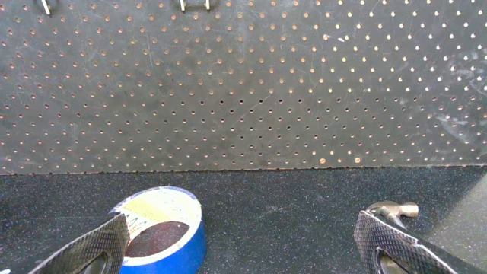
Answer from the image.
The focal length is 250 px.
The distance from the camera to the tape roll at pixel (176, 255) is 21 cm.
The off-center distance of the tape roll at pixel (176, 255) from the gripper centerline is 6 cm to the left.
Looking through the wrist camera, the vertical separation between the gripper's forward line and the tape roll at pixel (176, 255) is 11 cm down.
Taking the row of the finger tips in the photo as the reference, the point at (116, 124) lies above it.
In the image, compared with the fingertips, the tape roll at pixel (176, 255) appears lower.
